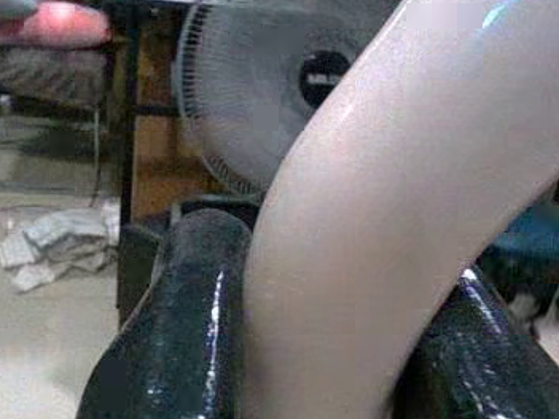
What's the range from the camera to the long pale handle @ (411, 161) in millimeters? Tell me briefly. Somewhere near 61 millimeters.
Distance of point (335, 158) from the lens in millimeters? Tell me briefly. Approximately 64 millimeters.
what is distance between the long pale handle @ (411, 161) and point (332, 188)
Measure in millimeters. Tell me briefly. Looks like 8 millimeters.
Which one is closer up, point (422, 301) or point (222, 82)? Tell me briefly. That's point (422, 301).
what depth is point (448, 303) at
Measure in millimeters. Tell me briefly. Somewhere near 70 millimeters.
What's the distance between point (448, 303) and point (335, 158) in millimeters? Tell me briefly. Roughly 21 millimeters in a straight line.
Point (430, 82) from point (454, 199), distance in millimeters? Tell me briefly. I get 11 millimeters.
